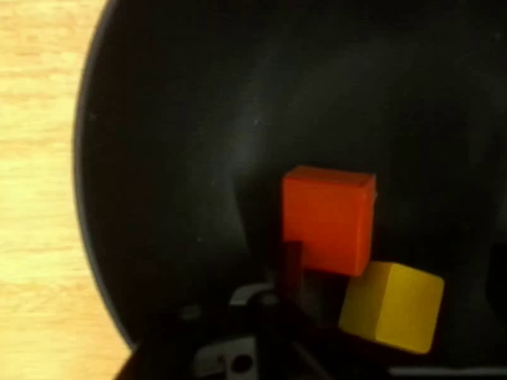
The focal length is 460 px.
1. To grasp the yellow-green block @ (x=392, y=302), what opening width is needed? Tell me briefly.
About 3.2 centimeters across.
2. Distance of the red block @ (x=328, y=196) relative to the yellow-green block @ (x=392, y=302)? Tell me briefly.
Looks like 4.0 centimeters.
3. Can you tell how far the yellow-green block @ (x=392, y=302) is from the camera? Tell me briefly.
Somewhere near 15.0 centimeters.
